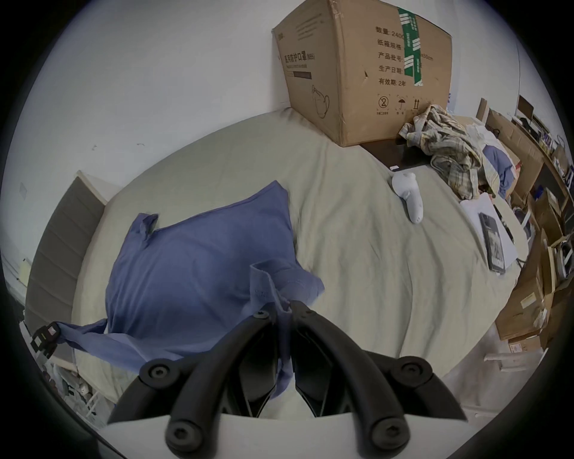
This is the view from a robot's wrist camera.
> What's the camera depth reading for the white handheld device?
The white handheld device sits about 31.1 centimetres away.
